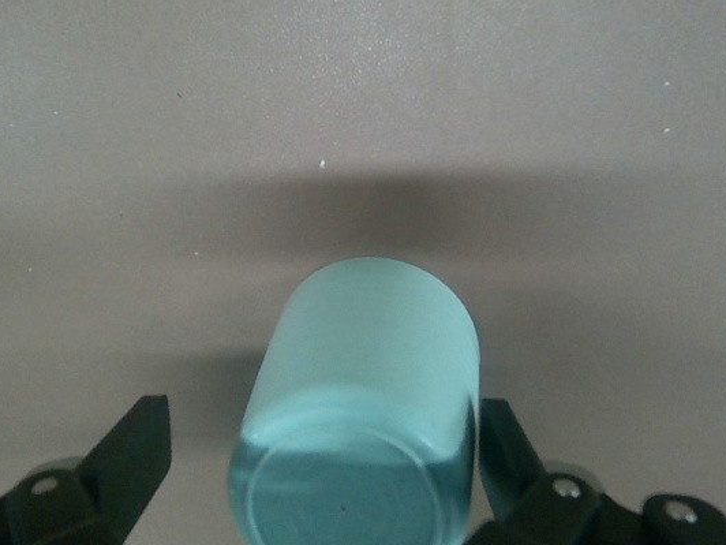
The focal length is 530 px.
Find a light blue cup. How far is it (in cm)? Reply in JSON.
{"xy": [354, 455], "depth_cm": 12.0}
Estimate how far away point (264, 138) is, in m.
0.19
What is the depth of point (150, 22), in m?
0.18
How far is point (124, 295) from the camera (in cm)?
20.3
